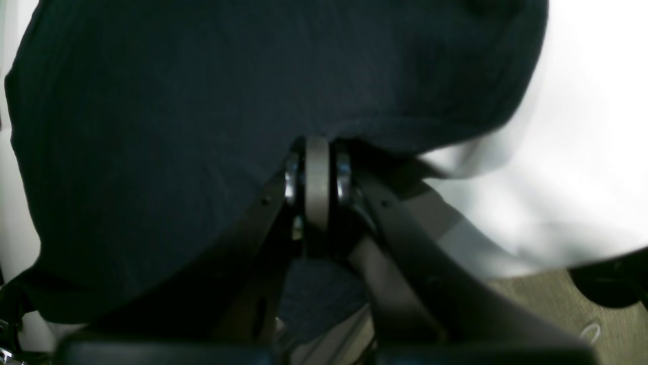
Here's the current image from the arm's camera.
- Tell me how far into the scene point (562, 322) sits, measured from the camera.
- 74.2 cm
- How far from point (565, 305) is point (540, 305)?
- 5.6 cm
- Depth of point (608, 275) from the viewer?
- 66.9 cm
